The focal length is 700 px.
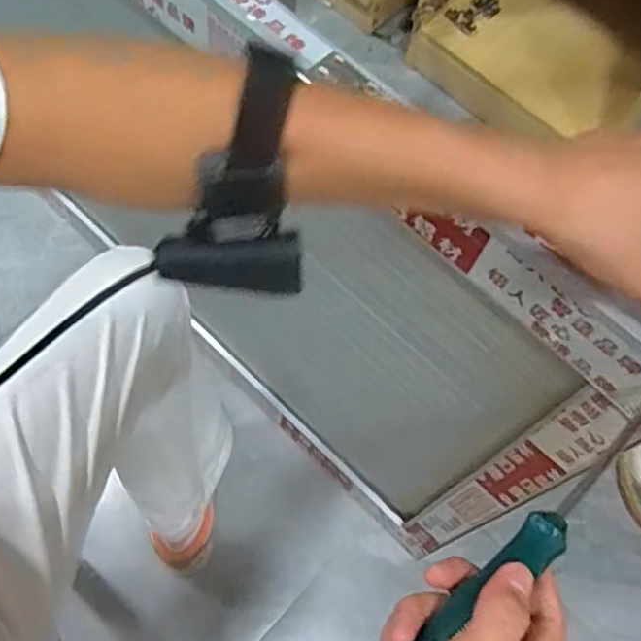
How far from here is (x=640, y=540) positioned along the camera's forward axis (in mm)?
998

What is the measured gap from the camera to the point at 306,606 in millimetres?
926

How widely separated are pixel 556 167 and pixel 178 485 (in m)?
0.634

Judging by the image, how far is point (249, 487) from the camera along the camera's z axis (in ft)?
3.259

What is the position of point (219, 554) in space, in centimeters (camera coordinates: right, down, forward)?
(-14.0, 32.4, 97.2)

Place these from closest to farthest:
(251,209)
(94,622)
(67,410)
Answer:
(251,209)
(67,410)
(94,622)

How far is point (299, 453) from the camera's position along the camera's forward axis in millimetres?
991

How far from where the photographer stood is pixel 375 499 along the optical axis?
942mm

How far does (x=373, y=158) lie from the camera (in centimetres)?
29.2

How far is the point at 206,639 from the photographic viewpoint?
93.0 centimetres

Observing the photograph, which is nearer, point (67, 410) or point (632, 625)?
point (67, 410)

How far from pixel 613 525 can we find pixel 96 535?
73.5cm

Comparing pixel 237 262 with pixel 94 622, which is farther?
pixel 94 622

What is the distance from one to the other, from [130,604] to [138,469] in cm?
30.9

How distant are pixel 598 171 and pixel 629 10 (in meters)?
1.189

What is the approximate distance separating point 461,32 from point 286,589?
3.089 ft

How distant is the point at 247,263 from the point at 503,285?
0.188m

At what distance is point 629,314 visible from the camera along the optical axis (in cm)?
39.8

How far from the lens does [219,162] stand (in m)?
0.288

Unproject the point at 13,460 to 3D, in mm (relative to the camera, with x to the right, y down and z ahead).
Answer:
(-233, 106, 528)

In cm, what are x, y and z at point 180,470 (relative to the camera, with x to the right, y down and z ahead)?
(-16.0, 17.0, 79.4)

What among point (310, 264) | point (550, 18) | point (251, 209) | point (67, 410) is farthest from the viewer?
point (550, 18)

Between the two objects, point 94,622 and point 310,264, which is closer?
point 310,264
